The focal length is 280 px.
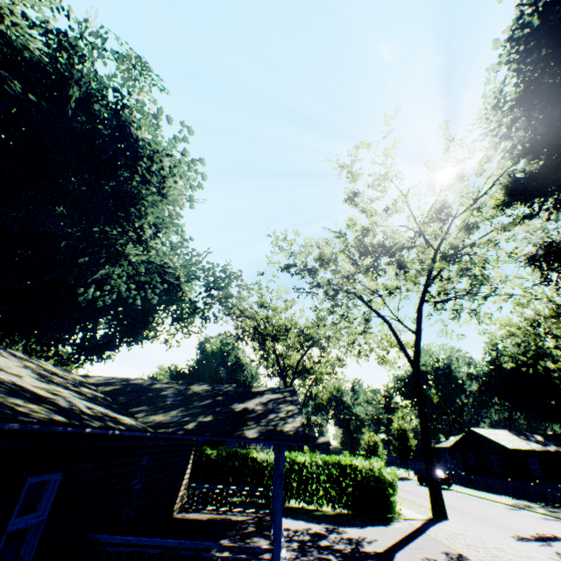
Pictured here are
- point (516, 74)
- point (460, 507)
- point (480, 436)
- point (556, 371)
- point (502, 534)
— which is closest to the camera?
point (516, 74)

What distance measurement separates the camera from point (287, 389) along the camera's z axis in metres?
13.5

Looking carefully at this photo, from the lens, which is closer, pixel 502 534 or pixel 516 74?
pixel 516 74

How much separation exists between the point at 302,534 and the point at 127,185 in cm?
1944

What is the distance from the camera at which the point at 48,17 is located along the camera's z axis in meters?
11.7

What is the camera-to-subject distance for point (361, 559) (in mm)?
10180

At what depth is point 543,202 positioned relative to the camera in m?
19.7

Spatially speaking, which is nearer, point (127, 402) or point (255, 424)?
point (255, 424)

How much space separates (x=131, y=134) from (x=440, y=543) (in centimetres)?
2483

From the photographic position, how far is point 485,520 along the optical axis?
17.5m

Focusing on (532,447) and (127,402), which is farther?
(532,447)

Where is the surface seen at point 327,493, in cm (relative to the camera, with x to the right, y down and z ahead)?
(288, 1306, 1723)

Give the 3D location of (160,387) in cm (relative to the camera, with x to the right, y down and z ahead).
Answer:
(-535, 476, 1253)

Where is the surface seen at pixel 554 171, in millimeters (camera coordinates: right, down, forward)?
(16510, -6578, 16906)

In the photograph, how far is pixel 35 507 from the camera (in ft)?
24.2

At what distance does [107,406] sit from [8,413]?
5148 mm

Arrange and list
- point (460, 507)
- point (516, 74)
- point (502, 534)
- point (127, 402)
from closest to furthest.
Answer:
1. point (127, 402)
2. point (516, 74)
3. point (502, 534)
4. point (460, 507)

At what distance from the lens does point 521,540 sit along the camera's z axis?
13734mm

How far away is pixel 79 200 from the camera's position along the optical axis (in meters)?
17.1

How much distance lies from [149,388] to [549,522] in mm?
26094

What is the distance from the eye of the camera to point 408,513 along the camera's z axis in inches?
698

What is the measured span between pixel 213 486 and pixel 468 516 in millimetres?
16606

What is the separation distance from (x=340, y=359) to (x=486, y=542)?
23.8m
